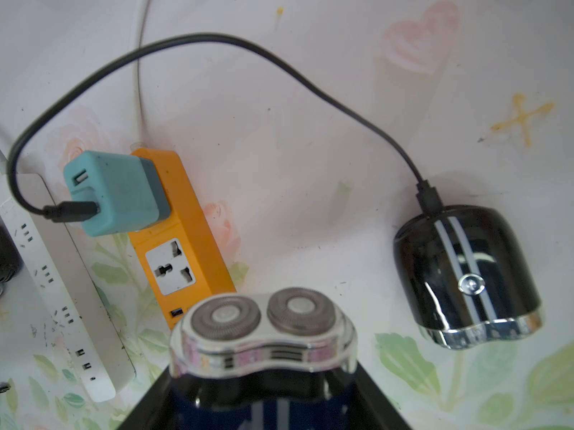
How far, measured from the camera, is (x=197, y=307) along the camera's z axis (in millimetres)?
72

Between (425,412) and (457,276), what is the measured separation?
0.379ft

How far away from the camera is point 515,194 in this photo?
15.2 cm

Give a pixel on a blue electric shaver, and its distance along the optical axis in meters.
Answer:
[263,335], 0.062 meters

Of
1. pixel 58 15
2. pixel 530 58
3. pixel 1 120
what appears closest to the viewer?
pixel 530 58

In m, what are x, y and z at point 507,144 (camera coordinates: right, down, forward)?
(0.122, -0.036, 0.150)

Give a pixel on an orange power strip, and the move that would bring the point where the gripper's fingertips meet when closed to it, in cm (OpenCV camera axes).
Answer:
(183, 238), offset (-6.6, -3.8, 7.3)

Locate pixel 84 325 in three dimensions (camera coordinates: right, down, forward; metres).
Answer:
(-0.195, 0.099, 0.208)

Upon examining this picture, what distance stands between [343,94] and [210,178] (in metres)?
0.11

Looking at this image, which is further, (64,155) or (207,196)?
(64,155)

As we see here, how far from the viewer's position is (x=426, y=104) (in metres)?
0.15

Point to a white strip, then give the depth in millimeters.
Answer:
(63, 297), 207 millimeters

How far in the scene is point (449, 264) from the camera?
134 millimetres

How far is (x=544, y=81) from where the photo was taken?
5.64 inches

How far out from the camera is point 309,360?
6.3cm

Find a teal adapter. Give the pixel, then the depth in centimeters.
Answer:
[112, 196], 12.1 centimeters

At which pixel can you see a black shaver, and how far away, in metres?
(462, 275), 0.133 metres

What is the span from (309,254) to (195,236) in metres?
0.09

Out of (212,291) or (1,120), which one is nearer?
(212,291)

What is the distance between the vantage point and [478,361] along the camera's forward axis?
16.9 cm

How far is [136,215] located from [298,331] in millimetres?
118

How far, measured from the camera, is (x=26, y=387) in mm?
285
